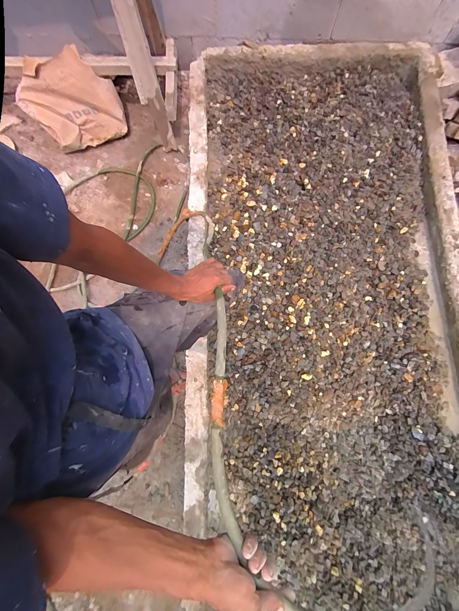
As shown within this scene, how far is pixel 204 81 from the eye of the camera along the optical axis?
51.85 inches

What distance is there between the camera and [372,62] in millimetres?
1315

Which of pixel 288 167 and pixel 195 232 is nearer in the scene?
pixel 195 232

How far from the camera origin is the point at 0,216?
0.825 feet

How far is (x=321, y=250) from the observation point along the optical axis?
1175mm

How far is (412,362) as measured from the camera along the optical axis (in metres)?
1.056

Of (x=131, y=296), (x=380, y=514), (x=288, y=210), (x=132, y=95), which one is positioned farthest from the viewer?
(x=132, y=95)

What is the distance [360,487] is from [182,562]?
35.38 inches

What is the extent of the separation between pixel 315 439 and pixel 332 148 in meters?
1.231

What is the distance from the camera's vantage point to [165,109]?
120.5 cm

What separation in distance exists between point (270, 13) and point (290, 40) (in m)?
0.142

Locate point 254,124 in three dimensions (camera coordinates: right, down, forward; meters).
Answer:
(0.118, -0.863, 1.277)

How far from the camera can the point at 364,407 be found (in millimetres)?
1041

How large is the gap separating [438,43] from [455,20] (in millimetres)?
100

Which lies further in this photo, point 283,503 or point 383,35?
point 383,35

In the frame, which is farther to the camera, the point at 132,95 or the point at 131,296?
the point at 132,95

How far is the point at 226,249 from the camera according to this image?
3.779 ft

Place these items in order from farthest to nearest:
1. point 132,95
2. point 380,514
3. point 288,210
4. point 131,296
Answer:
point 132,95, point 288,210, point 380,514, point 131,296

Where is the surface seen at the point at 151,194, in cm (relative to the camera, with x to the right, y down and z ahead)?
(-40.5, -58.1, 140.1)

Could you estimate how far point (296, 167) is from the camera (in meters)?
1.243

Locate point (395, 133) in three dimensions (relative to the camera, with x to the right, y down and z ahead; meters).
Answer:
(0.770, -0.797, 1.242)

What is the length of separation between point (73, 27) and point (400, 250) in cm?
183.7

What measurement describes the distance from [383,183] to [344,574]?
1521 mm
